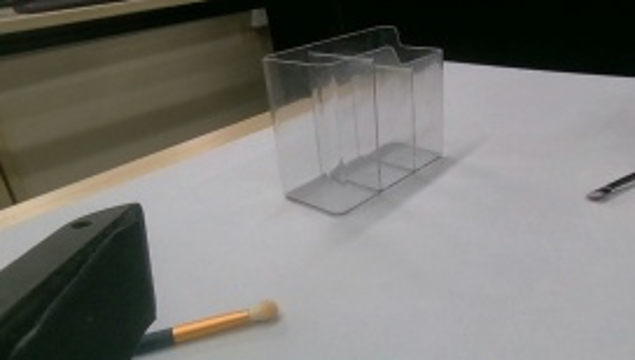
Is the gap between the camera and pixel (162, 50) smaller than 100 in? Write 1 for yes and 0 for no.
1

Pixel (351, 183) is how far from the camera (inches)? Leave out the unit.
13.1

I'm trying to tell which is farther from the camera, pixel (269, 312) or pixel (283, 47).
pixel (283, 47)

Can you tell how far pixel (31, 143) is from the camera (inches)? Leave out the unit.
55.5

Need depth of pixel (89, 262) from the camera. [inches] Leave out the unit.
2.8

